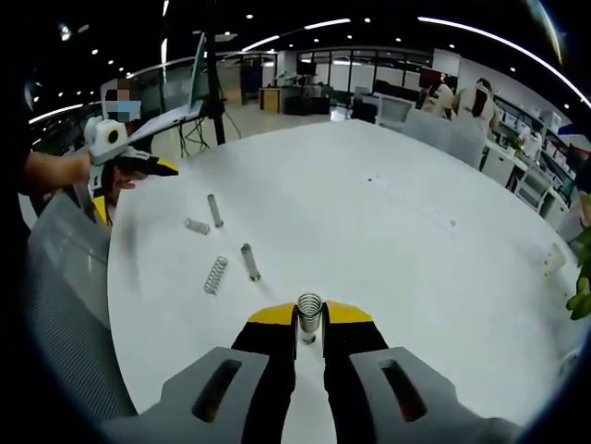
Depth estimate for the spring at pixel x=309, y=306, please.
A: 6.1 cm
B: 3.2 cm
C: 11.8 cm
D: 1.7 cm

C

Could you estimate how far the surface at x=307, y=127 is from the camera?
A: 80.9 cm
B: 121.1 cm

A

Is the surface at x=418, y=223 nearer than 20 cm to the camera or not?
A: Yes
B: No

B

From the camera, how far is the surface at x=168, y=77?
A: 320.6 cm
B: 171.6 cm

A

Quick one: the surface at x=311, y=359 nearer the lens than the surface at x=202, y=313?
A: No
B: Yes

B

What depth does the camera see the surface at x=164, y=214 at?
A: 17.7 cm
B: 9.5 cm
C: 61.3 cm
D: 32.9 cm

D

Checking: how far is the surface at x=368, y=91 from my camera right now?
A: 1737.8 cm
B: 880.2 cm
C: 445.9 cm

C

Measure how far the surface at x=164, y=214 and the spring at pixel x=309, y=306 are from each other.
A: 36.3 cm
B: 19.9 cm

A

